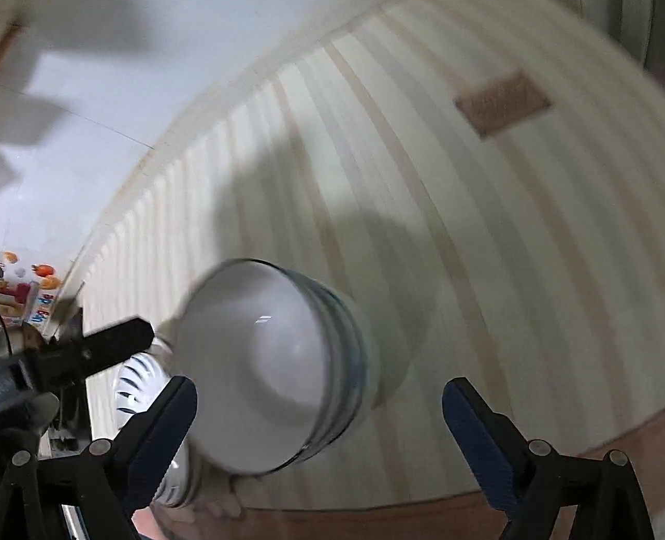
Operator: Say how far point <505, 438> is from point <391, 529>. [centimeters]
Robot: approx 17.5 cm
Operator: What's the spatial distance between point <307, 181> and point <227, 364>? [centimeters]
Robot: Close to 17.1 cm.
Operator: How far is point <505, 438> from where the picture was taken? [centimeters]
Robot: Maybe 6.7 cm.
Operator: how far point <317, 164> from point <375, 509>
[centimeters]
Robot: 28.6 cm or so.
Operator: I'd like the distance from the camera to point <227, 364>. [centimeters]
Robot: About 19.3 cm from the camera.
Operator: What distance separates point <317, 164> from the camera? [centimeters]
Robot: Close to 27.9 cm.
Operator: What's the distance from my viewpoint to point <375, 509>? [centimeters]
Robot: Roughly 18.1 cm from the viewpoint.
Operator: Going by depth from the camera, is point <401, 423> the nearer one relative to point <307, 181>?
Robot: Yes.
